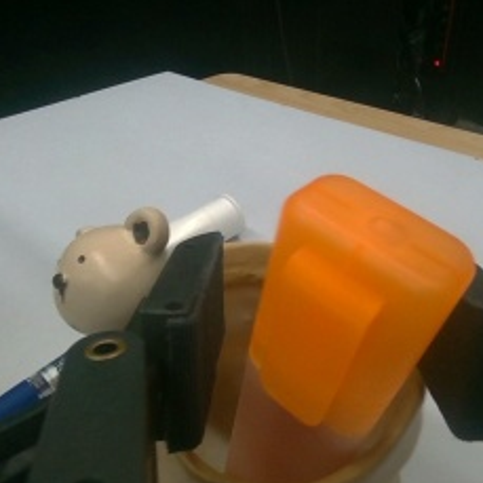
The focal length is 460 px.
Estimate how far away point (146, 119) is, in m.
0.446
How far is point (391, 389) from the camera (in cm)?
7.1
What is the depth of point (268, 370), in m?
0.077
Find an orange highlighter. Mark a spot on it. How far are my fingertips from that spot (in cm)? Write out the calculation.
Where the fingertips would meet: pixel (298, 267), depth ~ 11.2 cm
Orange highlighter: pixel (372, 271), depth ~ 6.3 cm
Ahead = object depth - fingertip depth = 6.3 - 11.2 = -4.9 cm
Right of the fingertips ~ 0.6 cm
Down from the fingertips ~ -0.2 cm
Total distance = sqrt(ahead**2 + right**2 + down**2) = sqrt((-4.9)**2 + 0.6**2 + (-0.2)**2) = 4.9 cm
